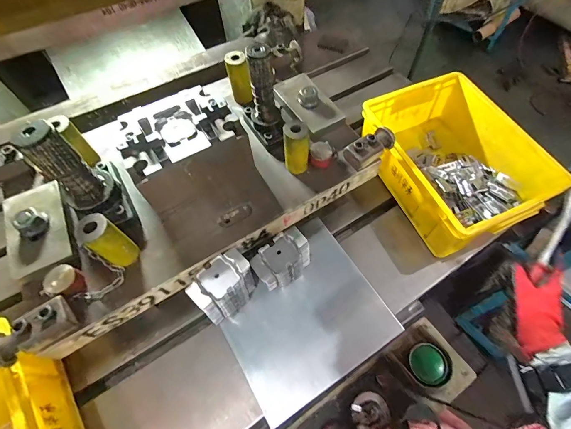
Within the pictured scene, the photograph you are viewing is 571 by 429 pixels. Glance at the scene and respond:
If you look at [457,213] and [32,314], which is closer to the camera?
[32,314]

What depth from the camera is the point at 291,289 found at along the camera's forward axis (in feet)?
1.959

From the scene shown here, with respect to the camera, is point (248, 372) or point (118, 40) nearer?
point (248, 372)

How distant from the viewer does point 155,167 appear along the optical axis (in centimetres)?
46.2

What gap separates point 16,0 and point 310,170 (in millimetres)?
421

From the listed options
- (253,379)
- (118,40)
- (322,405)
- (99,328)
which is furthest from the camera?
(118,40)

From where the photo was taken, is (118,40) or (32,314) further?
(118,40)

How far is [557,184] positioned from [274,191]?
21.81 inches

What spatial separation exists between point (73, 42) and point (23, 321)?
100.7 centimetres

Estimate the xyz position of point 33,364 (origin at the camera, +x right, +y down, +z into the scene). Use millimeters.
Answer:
(-381, 226, 533)

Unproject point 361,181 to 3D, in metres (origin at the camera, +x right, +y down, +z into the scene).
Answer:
(0.149, -0.064, 0.602)

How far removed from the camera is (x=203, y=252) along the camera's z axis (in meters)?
0.524

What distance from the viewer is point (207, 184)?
0.543m

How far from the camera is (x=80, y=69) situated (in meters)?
1.036

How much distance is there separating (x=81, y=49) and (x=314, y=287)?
3.578ft

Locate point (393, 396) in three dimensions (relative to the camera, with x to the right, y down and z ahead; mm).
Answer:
(209, 343, 615)

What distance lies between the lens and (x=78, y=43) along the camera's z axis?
1.070 m

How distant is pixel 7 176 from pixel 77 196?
0.200 m

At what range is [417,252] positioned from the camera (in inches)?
24.67

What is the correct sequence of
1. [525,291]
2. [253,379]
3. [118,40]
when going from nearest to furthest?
[525,291], [253,379], [118,40]

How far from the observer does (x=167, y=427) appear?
0.530m

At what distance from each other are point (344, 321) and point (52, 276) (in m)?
0.450

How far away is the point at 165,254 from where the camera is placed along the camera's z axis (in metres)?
0.516
